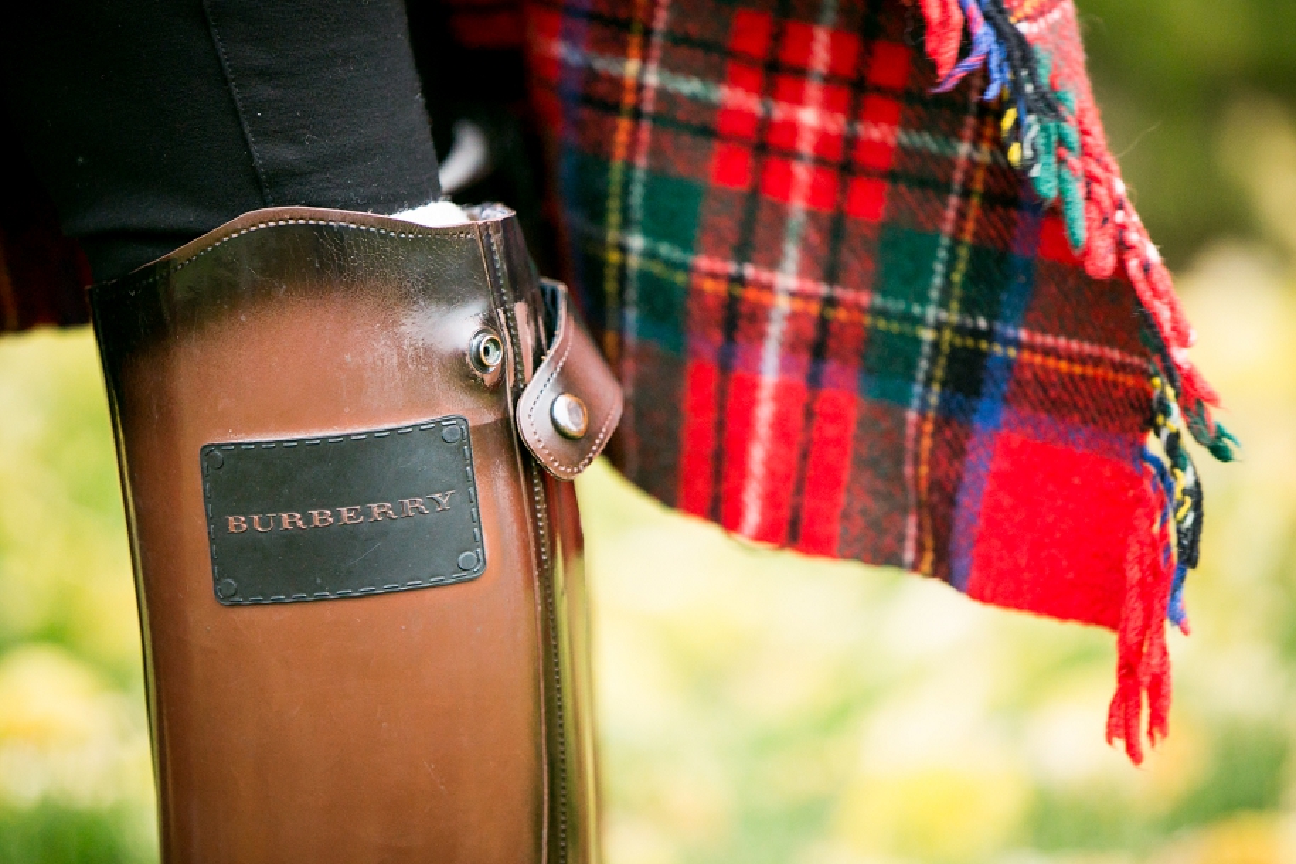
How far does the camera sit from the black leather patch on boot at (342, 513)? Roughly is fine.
0.42 meters

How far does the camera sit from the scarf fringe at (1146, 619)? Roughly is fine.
0.47 meters

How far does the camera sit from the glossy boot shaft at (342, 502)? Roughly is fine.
0.42 meters

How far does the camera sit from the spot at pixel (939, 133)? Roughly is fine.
0.50 meters

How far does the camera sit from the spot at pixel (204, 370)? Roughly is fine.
0.43 meters

